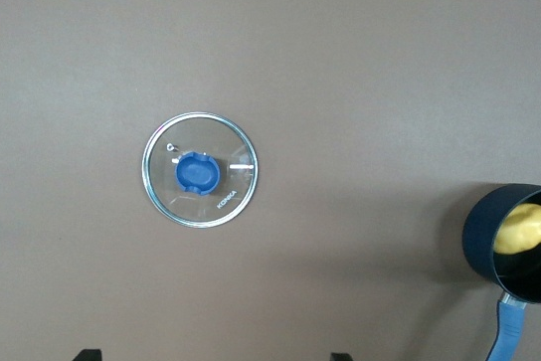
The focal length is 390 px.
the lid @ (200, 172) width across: 17.2 centimetres.
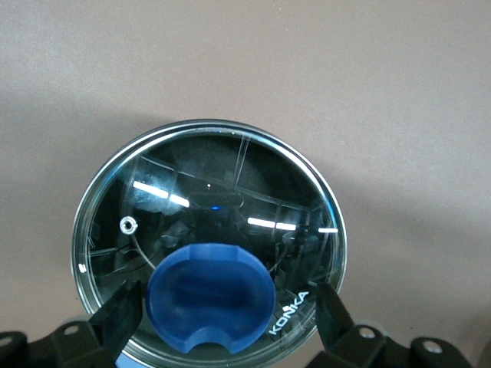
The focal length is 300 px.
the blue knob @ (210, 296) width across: 6.2 centimetres.
